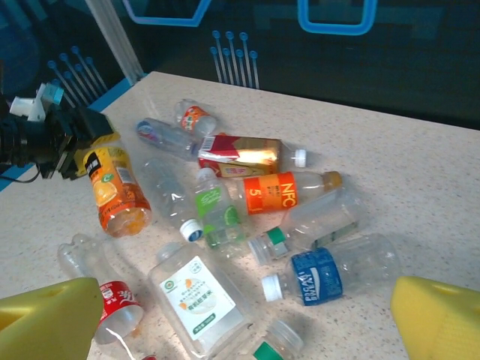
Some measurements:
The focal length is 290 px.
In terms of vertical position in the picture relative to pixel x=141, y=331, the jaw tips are further up.
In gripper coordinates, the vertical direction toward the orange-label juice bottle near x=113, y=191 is down.
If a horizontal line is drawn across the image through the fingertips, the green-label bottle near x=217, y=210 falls above it.
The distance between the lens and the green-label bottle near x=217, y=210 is 0.422 meters.
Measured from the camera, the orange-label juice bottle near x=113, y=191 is 0.380 meters away.
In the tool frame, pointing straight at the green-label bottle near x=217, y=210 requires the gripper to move down.
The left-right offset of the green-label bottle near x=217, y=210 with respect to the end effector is 0.036 meters left.
